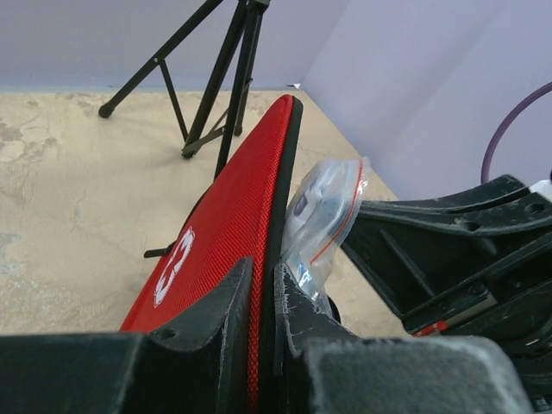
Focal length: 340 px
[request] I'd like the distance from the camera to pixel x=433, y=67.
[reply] 73 cm
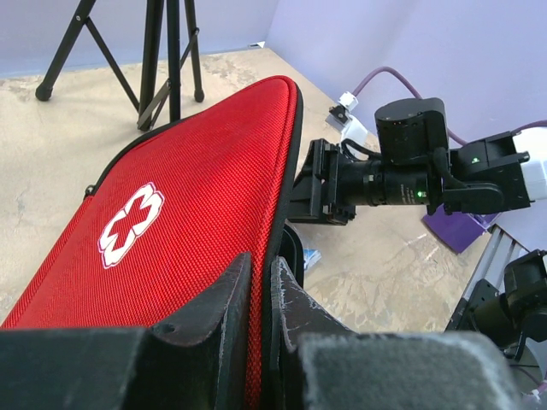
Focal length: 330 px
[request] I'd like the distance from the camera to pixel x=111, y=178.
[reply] 28 cm
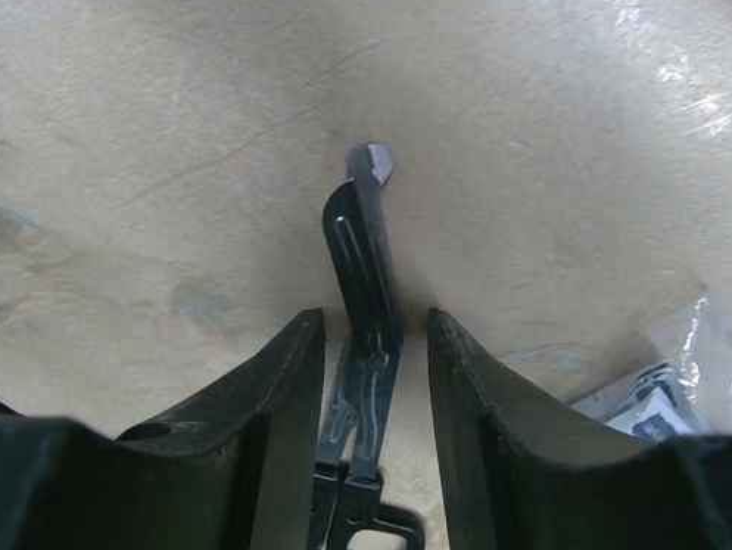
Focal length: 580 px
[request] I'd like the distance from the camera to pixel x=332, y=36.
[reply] 12 cm
